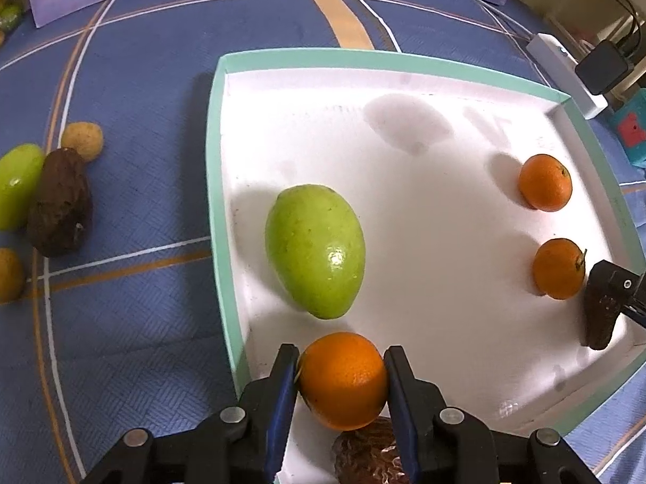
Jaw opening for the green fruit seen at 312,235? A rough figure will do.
Roughly 37 mm.
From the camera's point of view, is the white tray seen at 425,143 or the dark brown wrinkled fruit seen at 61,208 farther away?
The white tray is farther.
